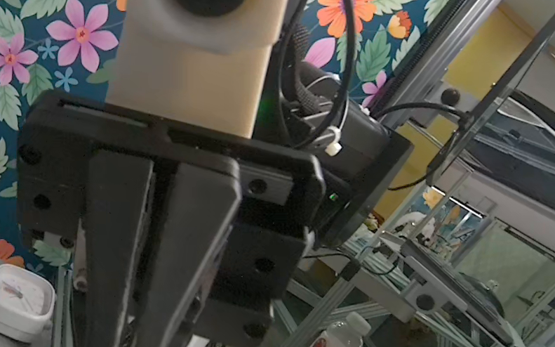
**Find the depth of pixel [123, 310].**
About 112 mm

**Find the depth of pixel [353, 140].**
About 435 mm

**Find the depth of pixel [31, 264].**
About 712 mm

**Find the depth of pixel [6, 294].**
About 520 mm

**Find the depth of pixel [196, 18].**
About 112 mm

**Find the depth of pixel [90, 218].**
About 124 mm

